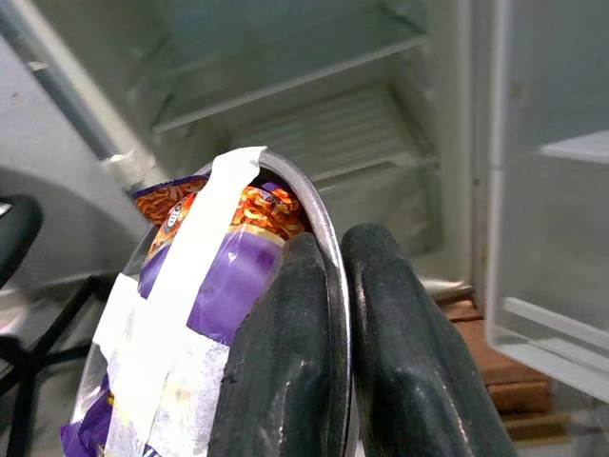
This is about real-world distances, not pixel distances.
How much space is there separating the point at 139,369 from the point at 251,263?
0.053 metres

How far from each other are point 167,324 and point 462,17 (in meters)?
0.396

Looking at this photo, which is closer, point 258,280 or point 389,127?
point 258,280

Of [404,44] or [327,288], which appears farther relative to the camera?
[404,44]

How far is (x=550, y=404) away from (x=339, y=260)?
75.7 cm

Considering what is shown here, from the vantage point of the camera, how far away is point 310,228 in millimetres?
110

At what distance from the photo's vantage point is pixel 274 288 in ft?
0.229

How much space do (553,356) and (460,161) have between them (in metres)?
0.267

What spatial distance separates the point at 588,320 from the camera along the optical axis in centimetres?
41.5

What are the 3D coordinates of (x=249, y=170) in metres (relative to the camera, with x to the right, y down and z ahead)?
(-0.018, -0.018, 0.125)

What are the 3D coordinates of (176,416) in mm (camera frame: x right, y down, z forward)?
(-36, 53, 106)

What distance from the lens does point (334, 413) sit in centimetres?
6.8

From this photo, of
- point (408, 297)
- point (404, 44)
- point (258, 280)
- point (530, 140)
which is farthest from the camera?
point (404, 44)

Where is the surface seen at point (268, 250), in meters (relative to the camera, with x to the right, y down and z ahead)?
(-0.011, 0.008, 0.114)

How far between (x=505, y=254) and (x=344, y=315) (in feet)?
1.248

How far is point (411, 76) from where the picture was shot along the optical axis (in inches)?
22.63

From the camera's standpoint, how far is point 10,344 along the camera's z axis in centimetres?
101.3

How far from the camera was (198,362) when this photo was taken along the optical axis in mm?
107

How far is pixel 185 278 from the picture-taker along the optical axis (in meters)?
0.121

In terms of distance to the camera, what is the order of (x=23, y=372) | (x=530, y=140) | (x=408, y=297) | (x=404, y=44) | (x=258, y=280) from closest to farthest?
1. (x=408, y=297)
2. (x=258, y=280)
3. (x=530, y=140)
4. (x=404, y=44)
5. (x=23, y=372)

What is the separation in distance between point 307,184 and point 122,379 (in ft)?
0.309

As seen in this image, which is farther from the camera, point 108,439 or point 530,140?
point 530,140

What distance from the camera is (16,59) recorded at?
350 millimetres
